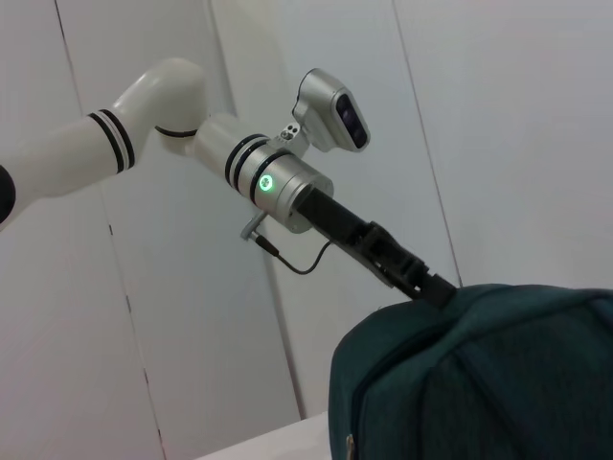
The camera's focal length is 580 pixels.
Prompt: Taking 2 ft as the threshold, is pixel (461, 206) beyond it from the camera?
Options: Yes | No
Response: Yes

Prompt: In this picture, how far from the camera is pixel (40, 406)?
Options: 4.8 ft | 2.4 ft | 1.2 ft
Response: 4.8 ft

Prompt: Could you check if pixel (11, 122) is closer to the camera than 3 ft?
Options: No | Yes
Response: No

